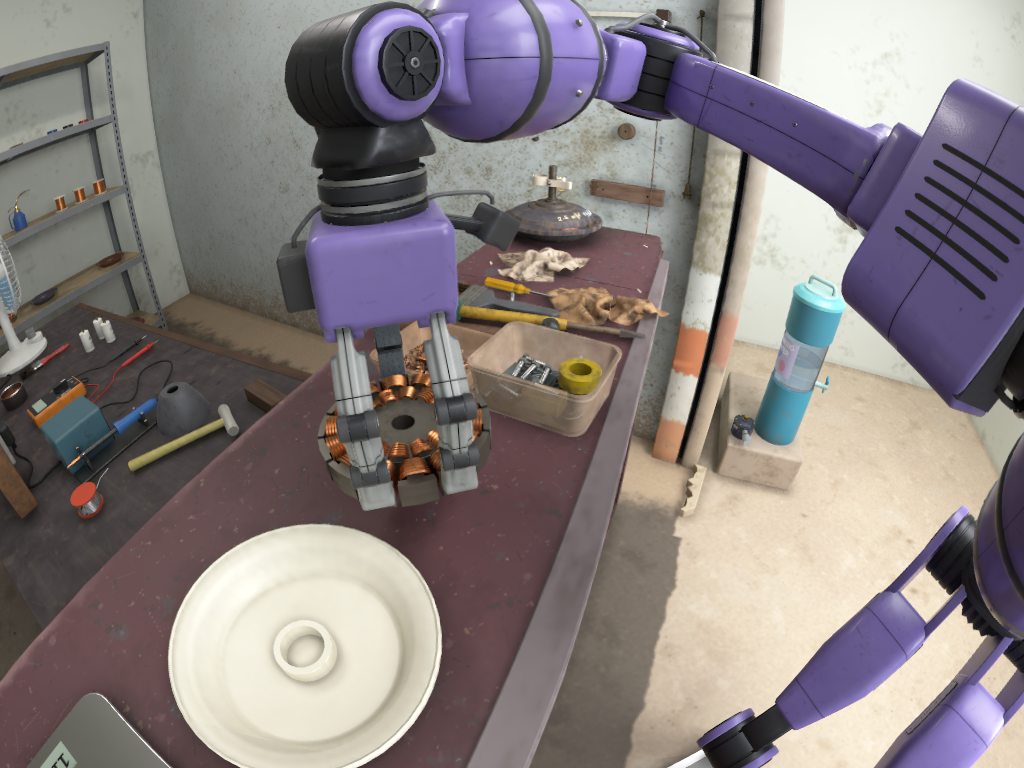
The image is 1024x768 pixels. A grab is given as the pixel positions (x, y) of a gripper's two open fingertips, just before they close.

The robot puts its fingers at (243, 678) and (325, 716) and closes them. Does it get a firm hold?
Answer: No

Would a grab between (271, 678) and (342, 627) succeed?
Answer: Yes

